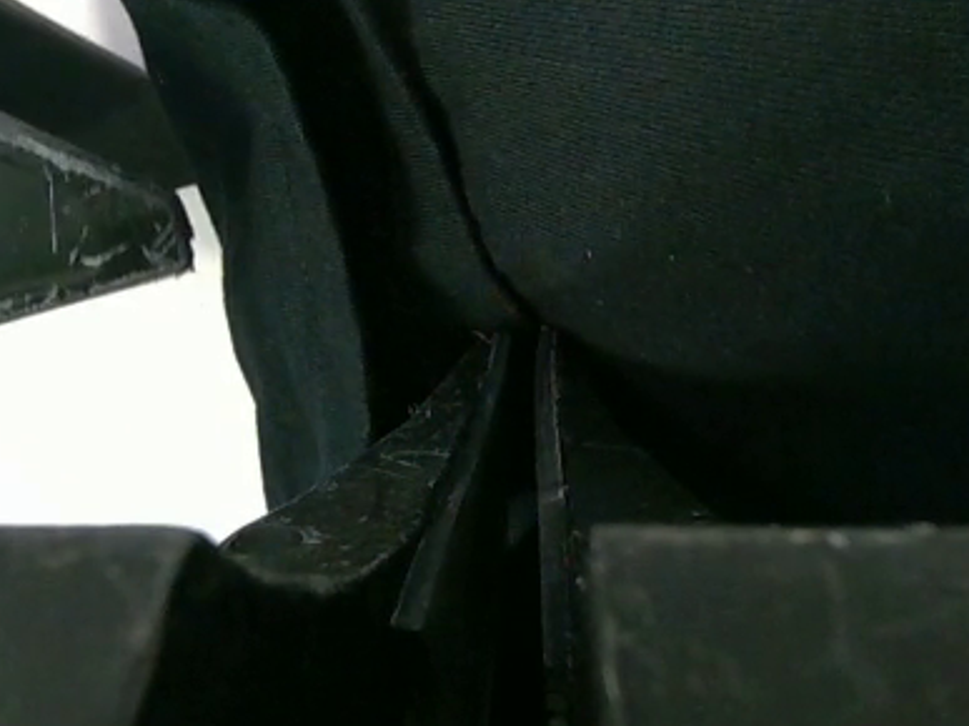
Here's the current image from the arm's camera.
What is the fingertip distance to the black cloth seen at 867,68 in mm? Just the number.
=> 77
